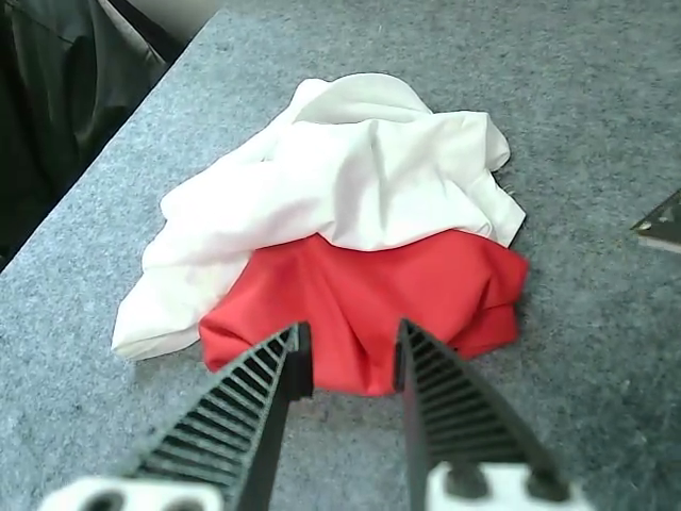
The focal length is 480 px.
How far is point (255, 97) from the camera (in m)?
0.44
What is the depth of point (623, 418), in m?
0.25
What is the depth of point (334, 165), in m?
0.28
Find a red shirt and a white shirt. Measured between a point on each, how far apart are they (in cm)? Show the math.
Red shirt: at (361, 297), depth ≈ 27.4 cm
White shirt: at (342, 171), depth ≈ 28.2 cm
Offset across the image ≈ 7.4 cm
Depth offset = 28.2 - 27.4 = 0.8 cm
Straight-line distance = √(offset across the image² + depth offset²) = √(7.4² + 0.8²) = 7.4 cm
